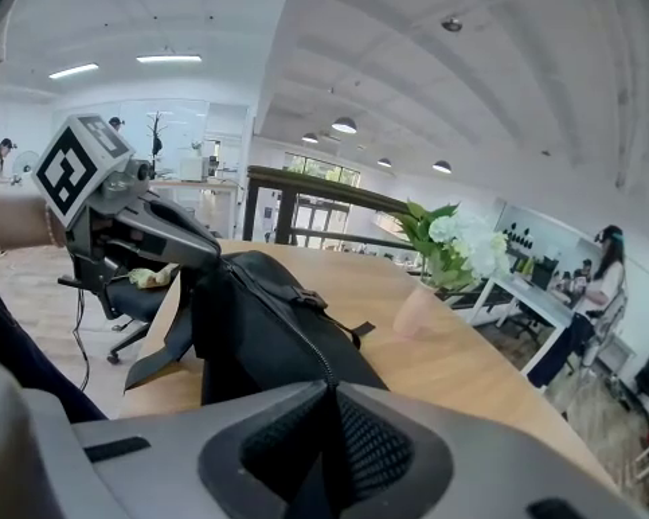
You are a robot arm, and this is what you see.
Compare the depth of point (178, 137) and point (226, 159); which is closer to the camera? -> point (178, 137)
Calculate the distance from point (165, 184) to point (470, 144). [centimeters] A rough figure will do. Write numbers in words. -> six hundred thirty-nine centimetres
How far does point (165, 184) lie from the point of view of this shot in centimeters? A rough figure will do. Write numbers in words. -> one hundred eighty-one centimetres
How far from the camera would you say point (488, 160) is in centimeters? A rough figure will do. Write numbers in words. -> four hundred eighteen centimetres
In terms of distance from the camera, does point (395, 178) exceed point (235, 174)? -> yes
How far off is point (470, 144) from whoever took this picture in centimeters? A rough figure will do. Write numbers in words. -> four hundred twenty-nine centimetres
